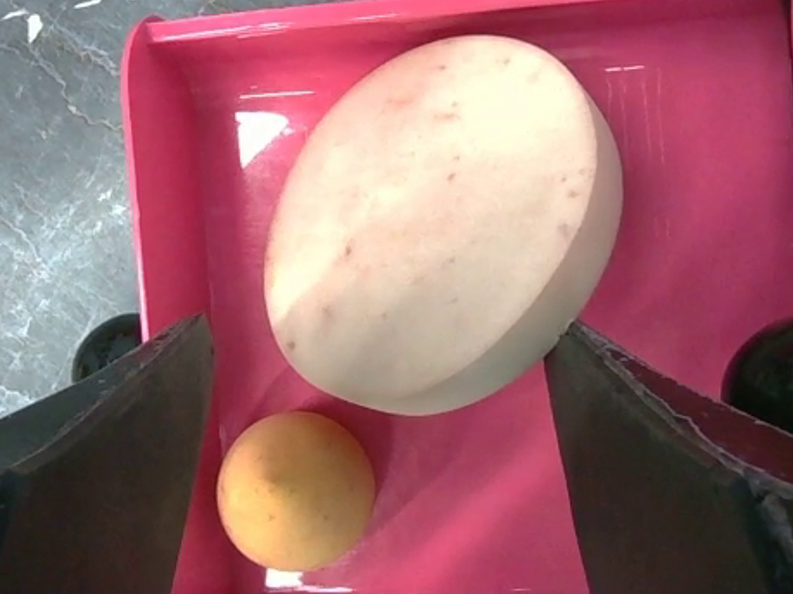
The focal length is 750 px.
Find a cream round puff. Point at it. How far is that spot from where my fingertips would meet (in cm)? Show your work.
Where the fingertips would meet: pixel (377, 332), depth ≈ 15.0 cm
Cream round puff: pixel (443, 225), depth ≈ 15.0 cm
Forward = object depth − fingertip depth = 15.0 − 15.0 = 0.0 cm
Right of the fingertips ≈ 1.3 cm
Down from the fingertips ≈ -2.1 cm
Distance = √(forward² + right² + down²) = √(0.0² + 1.3² + (-2.1)²) = 2.5 cm
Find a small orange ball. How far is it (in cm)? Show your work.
Location: (296, 489)
Edges: (216, 492), (375, 492)
Apparent size = 375 − 216 = 159 px
Real size ≈ 3.9 cm
Depth = focal length × real size / apparent size = 750 × 3.9 / 159 = 18.4 cm
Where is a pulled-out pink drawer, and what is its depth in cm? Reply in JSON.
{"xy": [693, 176], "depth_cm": 20.0}
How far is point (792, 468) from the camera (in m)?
0.074
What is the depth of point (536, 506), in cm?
20.7
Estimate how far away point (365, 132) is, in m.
0.165
